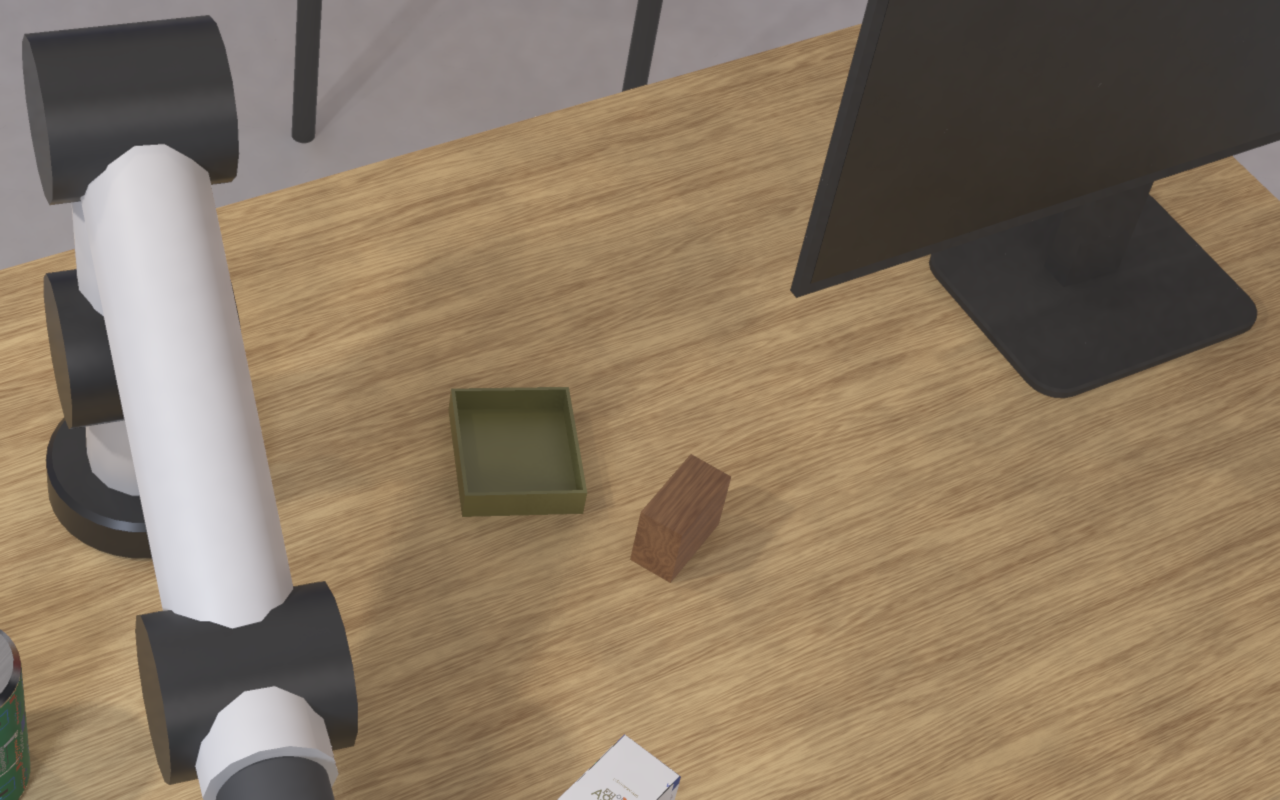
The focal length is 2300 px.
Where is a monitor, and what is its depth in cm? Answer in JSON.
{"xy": [1039, 144], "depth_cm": 158.3}
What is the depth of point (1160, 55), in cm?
158.2
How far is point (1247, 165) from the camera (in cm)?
296.1
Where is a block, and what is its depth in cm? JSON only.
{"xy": [680, 518], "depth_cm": 149.9}
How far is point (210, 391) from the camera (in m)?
1.270
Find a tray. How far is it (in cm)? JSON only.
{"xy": [516, 451], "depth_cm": 158.1}
